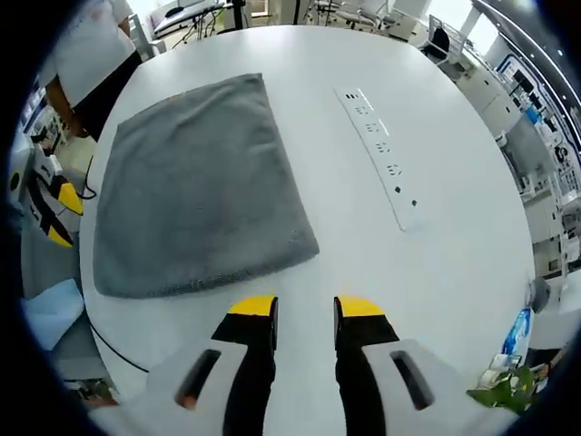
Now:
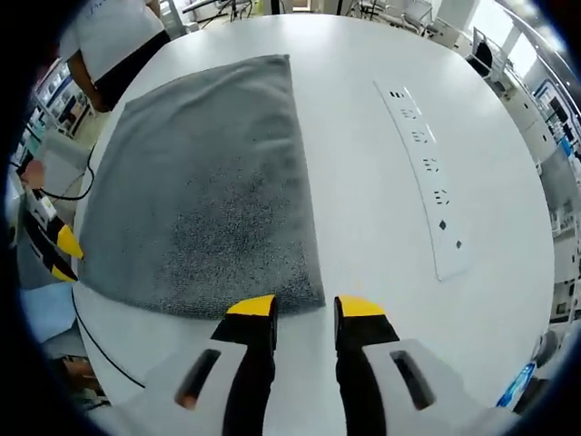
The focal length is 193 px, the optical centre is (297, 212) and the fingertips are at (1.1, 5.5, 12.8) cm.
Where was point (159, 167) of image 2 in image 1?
[167, 179]
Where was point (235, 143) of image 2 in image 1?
[230, 155]
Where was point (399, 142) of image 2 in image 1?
[355, 133]
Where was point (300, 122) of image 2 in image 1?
[279, 130]
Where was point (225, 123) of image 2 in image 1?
[219, 138]
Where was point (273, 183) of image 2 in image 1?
[267, 177]
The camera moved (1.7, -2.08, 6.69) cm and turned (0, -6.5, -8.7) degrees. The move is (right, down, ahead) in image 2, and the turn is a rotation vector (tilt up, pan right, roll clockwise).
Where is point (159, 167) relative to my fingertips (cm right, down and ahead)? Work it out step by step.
Same point in image 1: (167, 179)
Lens distortion: too large to triangulate
Depth by eye ≈ 18.2 cm
Right of the camera ≈ -16.6 cm
Down from the camera ≈ -5.3 cm
From the fingertips = (right, down, depth) − fingertips = (-16.6, -5.3, 18.2) − (1.1, 5.5, 12.8) = (-17.7, -10.8, 5.4) cm
If I closed now, would that point be between the fingertips? no
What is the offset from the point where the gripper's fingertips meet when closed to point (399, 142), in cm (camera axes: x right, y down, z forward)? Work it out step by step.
Same point in image 1: (355, 133)
Lens distortion: too large to triangulate
Depth by eye ≈ 19.5 cm
Right of the camera ≈ 12.1 cm
Down from the camera ≈ -8.3 cm
From the fingertips = (right, down, depth) − fingertips = (12.1, -8.3, 19.5) − (1.1, 5.5, 12.8) = (11.0, -13.8, 6.7) cm
If I closed now, would that point be between the fingertips? no
